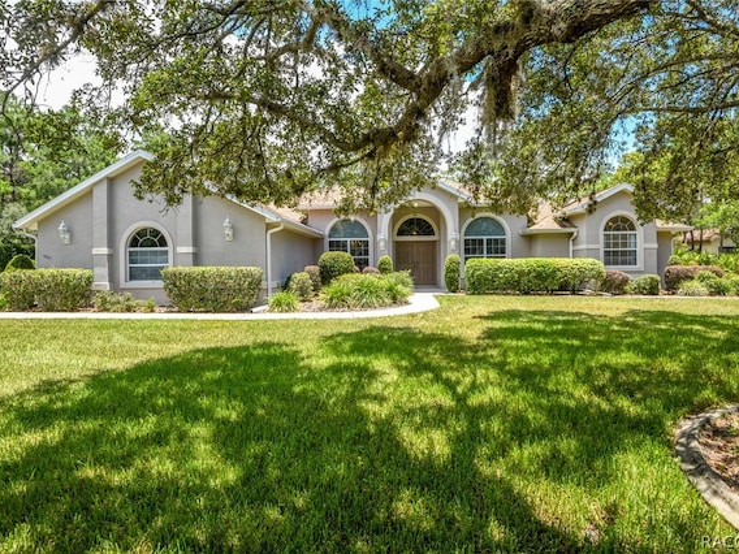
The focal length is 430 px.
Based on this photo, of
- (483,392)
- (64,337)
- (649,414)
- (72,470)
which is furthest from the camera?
(64,337)

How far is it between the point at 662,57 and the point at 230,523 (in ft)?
34.5

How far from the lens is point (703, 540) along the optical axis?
228 centimetres

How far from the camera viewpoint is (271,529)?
2509mm

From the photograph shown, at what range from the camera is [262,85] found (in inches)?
262

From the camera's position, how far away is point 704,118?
8196 mm

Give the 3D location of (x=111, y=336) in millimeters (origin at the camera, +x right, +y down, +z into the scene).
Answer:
(-5364, 1233, 9196)

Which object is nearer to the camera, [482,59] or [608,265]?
[482,59]

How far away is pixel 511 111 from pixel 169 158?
605 cm

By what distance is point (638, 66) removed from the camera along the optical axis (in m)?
8.36

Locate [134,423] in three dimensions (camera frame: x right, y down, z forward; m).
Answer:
(-2.23, 1.39, 4.19)

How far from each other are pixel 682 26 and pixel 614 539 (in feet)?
28.3

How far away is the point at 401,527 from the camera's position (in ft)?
8.19

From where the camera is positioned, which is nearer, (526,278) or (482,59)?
(482,59)

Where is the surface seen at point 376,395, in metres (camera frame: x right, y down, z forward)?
(0.09, 1.36, 4.91)

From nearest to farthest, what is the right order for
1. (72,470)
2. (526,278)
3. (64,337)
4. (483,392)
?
1. (72,470)
2. (483,392)
3. (64,337)
4. (526,278)

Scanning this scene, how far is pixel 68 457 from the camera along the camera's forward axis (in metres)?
3.52

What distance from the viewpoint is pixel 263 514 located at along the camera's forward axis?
265cm

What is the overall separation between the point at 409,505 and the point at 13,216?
101ft

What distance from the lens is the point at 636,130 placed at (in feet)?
30.8

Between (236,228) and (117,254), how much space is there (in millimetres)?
4278

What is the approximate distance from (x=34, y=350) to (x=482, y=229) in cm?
1705

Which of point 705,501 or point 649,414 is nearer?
point 705,501
